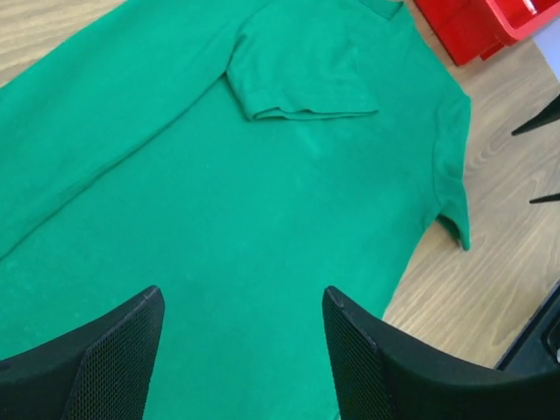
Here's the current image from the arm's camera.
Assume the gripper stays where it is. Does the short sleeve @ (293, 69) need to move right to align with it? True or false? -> False
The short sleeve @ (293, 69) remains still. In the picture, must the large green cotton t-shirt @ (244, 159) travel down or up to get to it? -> Up
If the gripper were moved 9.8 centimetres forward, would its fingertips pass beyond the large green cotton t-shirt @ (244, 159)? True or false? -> False
